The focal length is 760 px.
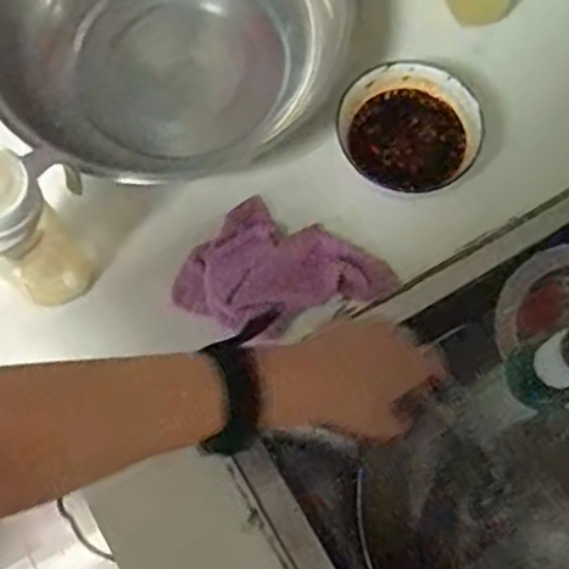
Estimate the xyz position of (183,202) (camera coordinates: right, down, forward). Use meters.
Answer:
(-0.083, -0.067, 0.635)

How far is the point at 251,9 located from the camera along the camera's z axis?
67.8 cm

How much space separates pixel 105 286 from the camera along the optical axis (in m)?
0.624

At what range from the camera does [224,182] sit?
0.634 metres

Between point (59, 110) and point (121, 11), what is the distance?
0.379 ft

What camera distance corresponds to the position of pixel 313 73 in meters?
0.616

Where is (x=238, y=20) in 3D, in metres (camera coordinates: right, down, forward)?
(-0.041, -0.235, 0.690)

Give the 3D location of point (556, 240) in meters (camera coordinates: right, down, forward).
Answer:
(0.229, -0.037, 0.631)

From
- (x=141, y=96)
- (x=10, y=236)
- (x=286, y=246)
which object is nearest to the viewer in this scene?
(x=10, y=236)

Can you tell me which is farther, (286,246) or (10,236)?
(286,246)

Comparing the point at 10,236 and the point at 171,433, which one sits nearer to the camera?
the point at 171,433

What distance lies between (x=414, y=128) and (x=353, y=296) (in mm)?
146

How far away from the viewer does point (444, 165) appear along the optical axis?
2.008ft

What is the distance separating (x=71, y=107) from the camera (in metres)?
0.663

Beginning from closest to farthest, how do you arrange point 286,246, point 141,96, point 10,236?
point 10,236
point 286,246
point 141,96

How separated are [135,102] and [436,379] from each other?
351mm

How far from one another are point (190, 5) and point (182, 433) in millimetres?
442

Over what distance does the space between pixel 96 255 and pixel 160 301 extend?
67 mm

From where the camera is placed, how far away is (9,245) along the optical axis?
1.587 ft

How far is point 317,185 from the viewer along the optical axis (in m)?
0.627

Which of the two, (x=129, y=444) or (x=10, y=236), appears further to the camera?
(x=10, y=236)

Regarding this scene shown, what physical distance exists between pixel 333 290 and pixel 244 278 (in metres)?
0.071

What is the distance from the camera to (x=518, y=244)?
0.622 meters
